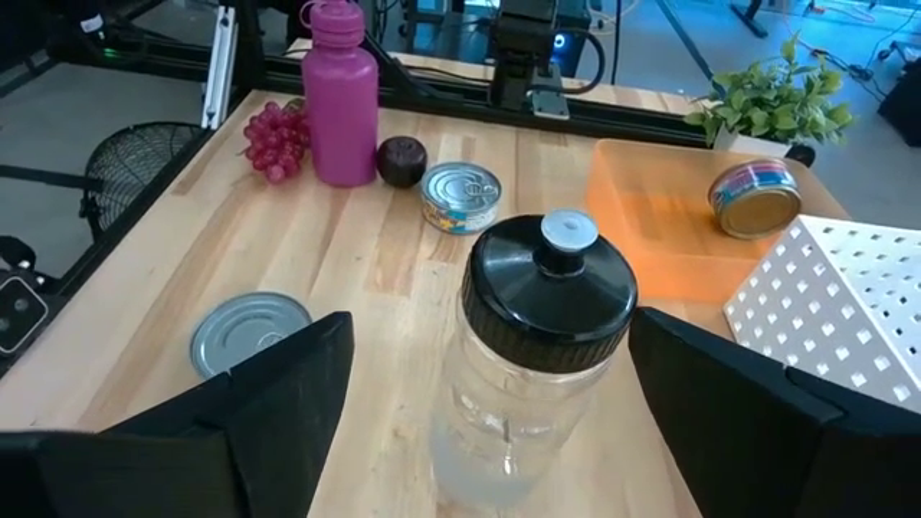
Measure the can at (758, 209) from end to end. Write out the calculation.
Physical size ≈ 8.8 cm
Endpoints: (743, 162), (767, 235)
Size in the image = sqrt((767 - 743)^2 + (235 - 162)^2) = 77 px
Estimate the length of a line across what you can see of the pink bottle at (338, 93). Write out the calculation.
Physical size ≈ 7.2 cm
Endpoints: (304, 93), (379, 93)
Size in the image = 379 - 304 = 75 px
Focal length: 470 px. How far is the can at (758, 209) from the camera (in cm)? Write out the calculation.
Distance = focal length * physical size / size in the image = 470 * 8.8 / 77 = 53.7 cm
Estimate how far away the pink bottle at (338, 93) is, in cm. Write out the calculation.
Distance = focal length * physical size / size in the image = 470 * 7.2 / 75 = 45.1 cm
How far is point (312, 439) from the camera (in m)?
0.083
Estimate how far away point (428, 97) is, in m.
0.643
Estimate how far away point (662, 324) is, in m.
0.094
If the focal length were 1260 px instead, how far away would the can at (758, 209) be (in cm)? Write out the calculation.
Distance = focal length * physical size / size in the image = 1260 * 8.8 / 77 = 144.0 cm
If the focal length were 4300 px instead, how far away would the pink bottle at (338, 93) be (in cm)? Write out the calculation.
Distance = focal length * physical size / size in the image = 4300 * 7.2 / 75 = 412.8 cm
